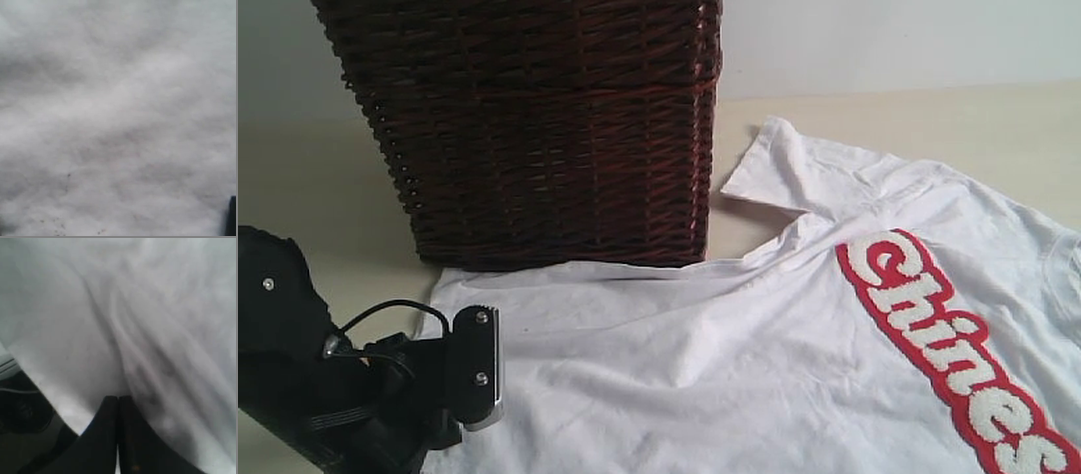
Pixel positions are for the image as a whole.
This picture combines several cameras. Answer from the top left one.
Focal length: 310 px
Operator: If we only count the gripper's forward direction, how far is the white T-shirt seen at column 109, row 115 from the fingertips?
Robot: 1.4 cm
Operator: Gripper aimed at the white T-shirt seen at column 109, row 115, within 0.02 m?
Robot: no
